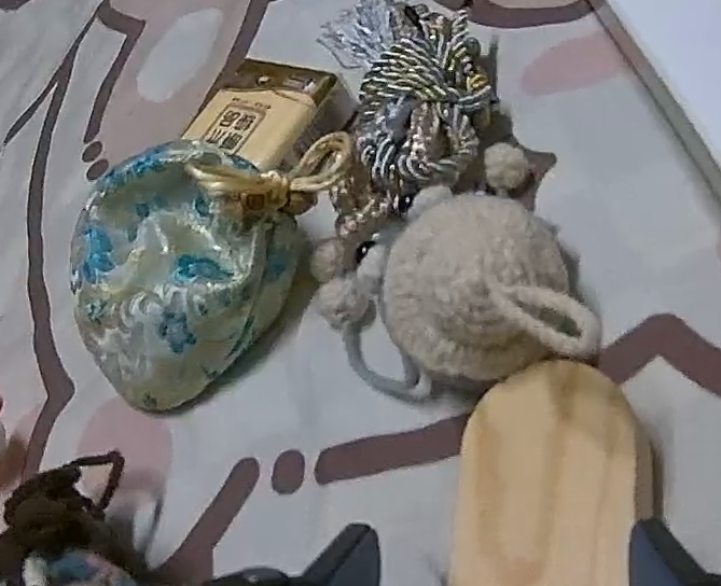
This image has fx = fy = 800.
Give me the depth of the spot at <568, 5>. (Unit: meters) 0.285 m.
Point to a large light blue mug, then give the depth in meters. No large light blue mug in view, so I can't say.
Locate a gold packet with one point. <261, 119>
